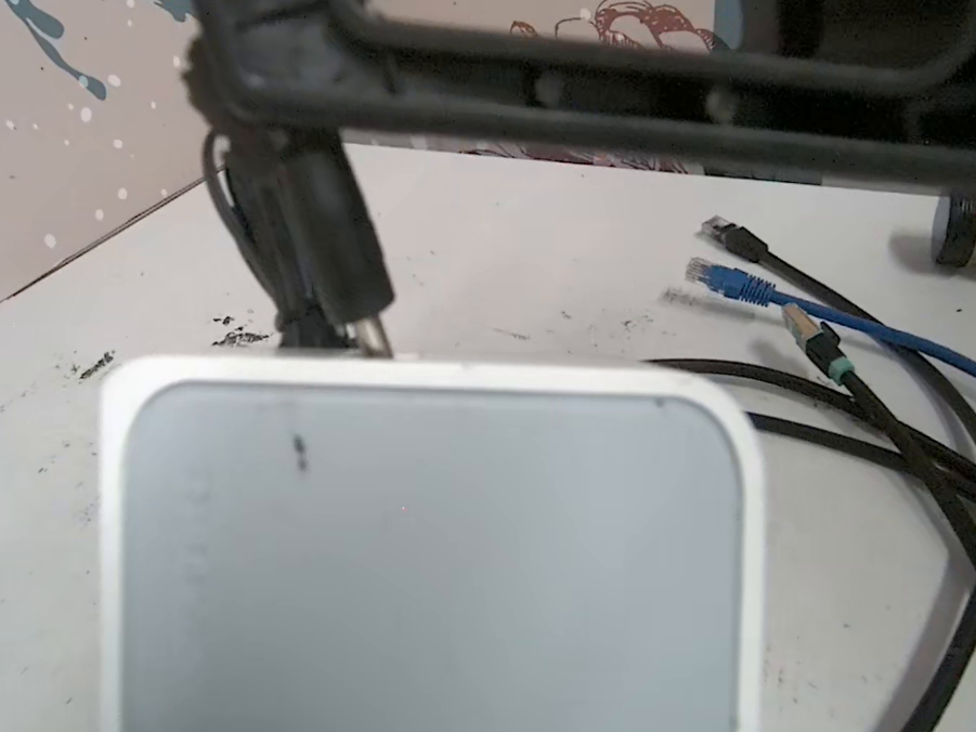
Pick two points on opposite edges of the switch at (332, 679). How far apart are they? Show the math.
Real size ≈ 6.8 cm
Endpoints: (100, 678), (762, 682)
Size in pixels = sqrt((762 - 100)^2 + (682 - 678)^2) = 662 px
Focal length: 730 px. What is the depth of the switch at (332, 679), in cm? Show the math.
Depth = focal length * real size / size in pixels = 730 * 6.8 / 662 = 7.5 cm
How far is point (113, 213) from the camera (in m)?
0.653
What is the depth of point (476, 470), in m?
0.075
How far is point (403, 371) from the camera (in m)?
0.076
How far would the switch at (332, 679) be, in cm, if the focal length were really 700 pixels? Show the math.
Depth = focal length * real size / size in pixels = 700 * 6.8 / 662 = 7.2 cm
